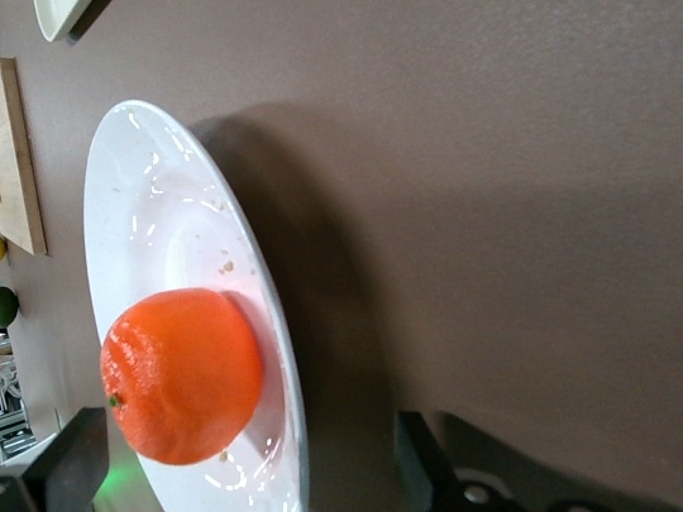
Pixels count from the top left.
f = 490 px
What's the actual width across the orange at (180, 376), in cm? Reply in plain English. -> A grasp on the orange at (180, 376) requires a jaw opening of about 6.3 centimeters.
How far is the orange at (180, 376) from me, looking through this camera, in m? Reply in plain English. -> The distance from the camera to the orange at (180, 376) is 0.185 meters.
